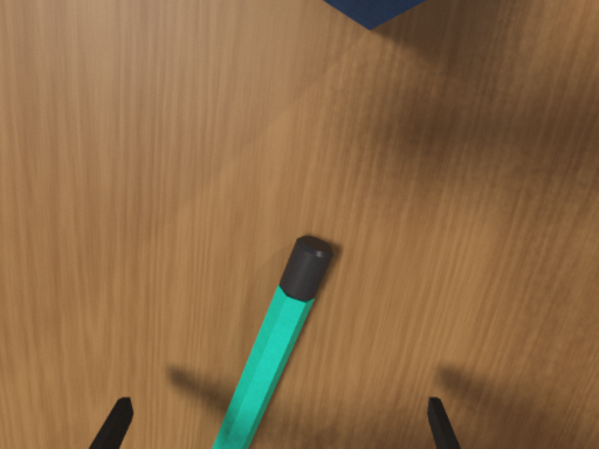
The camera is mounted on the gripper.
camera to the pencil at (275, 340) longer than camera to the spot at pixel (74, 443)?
No.
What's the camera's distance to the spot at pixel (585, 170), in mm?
108 millimetres.
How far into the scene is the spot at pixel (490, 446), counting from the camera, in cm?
13.9 centimetres.
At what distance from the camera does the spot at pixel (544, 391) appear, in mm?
132 millimetres.
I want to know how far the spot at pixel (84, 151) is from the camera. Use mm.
109 millimetres.
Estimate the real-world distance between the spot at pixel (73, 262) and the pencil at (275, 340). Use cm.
6.0 centimetres.
